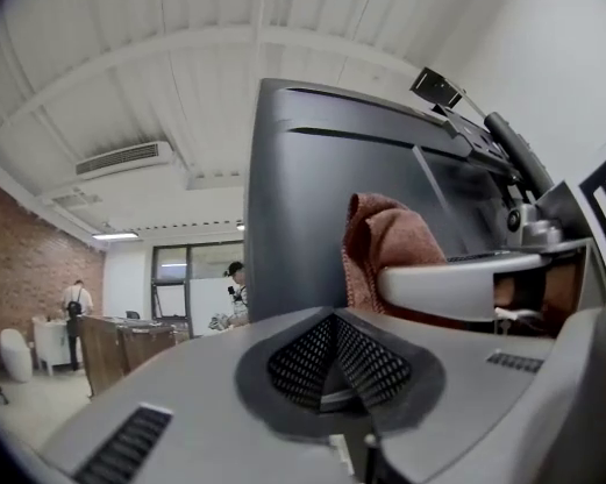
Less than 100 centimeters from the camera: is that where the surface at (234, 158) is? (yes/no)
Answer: No.
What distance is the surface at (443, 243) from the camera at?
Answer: Around 20.3 centimeters.
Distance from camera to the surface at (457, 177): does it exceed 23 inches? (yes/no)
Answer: No.
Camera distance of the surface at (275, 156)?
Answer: Around 21.8 centimeters.
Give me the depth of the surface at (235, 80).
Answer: Around 109.3 centimeters.
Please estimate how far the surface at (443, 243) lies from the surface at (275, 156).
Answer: Around 26.4 centimeters.
